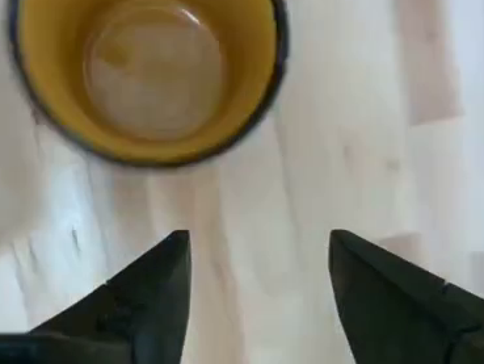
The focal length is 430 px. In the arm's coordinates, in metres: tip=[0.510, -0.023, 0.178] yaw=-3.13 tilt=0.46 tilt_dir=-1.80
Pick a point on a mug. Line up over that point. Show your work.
Mug: at (148, 47)
Where the gripper would land: (209, 230)
Gap right in the picture: about -0.040 m
Gap up in the picture: about 0.113 m
Picture right, in the arm's axes = (cos(yaw), sin(yaw)) = (cos(-3.13), sin(-3.13)) = (-1.000, -0.012)
Picture up, in the arm's axes = (-sin(yaw), cos(yaw)) = (0.012, -1.000)
Move = gap right * picture right + gap up * picture up = -0.040 * (-1.000, -0.012) + 0.113 * (0.012, -1.000) = (0.041, -0.113) m
Target = tip + move = (0.510, -0.023) + (0.041, -0.113) = (0.551, -0.136) m
Length of the move = sqrt(0.041^2 + (-0.113)^2) = 0.120 m
Already lined up (within 0.02 m)? 0.120 >= 0.02, so no
